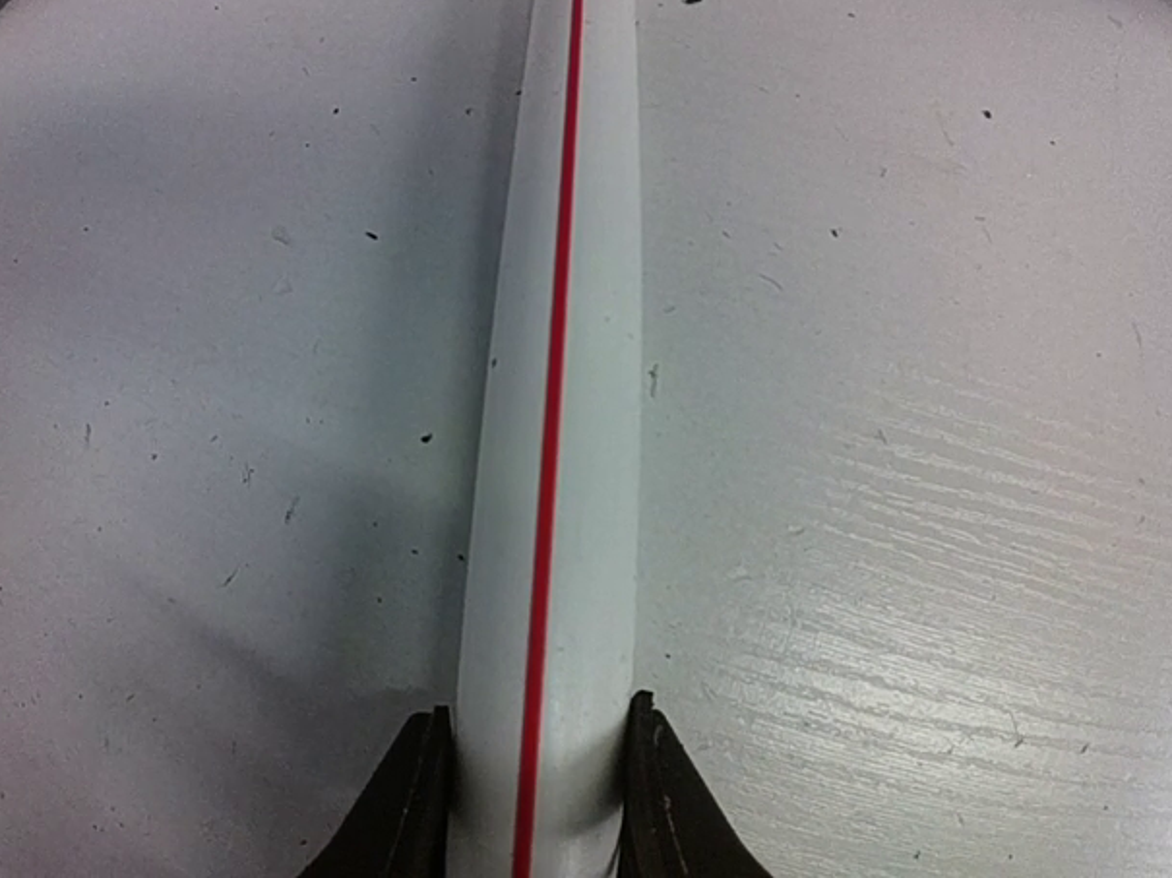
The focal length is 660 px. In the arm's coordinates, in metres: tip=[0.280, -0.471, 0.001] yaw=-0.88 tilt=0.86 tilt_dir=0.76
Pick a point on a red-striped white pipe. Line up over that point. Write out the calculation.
Red-striped white pipe: at (545, 683)
Spot straight below the gripper: (541, 734)
Gap right in the image: about 0.001 m
Gap up in the image: about 0.009 m
Image right, in the arm's axes = (cos(yaw), sin(yaw)) = (cos(-0.88), sin(-0.88)) = (0.637, -0.771)
Image up, in the arm's axes = (-sin(yaw), cos(yaw)) = (0.771, 0.637)
Move = gap right * image right + gap up * image up = 0.001 * (0.637, -0.771) + 0.009 * (0.771, 0.637) = (0.008, 0.005) m
Goal = tip + move = (0.280, -0.471) + (0.008, 0.005) = (0.288, -0.466) m
Length of the move = sqrt(0.008^2 + 0.005^2) = 0.009 m
Lined up to begin with (within 0.02 m)? 0.009 < 0.02, so yes
